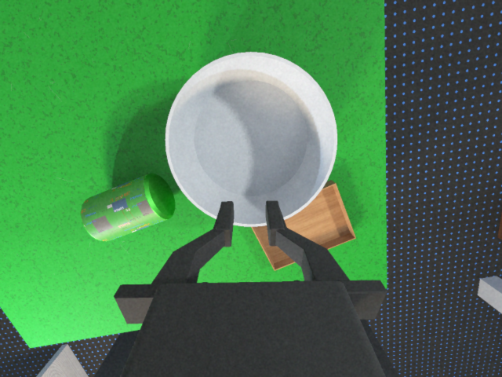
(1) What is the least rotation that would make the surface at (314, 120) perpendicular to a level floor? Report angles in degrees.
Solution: 11
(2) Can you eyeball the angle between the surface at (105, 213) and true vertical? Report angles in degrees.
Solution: 72
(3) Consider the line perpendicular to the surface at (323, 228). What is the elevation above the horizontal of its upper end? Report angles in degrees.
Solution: 90
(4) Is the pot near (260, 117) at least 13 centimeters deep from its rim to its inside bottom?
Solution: no
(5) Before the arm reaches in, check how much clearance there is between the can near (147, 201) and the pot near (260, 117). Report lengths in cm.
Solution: 5
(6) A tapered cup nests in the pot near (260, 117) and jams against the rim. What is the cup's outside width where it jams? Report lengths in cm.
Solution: 20
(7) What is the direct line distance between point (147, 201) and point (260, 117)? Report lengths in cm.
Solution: 20
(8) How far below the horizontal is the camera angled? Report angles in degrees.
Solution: 72
